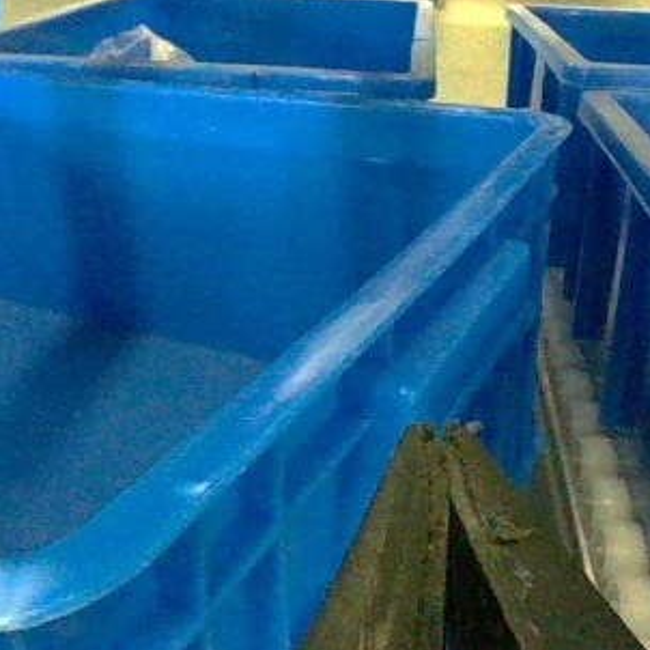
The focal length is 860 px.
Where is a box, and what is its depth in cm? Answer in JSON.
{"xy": [248, 41], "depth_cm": 101.4}
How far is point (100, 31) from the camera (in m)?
0.865
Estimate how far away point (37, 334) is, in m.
0.540
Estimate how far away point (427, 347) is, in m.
0.227
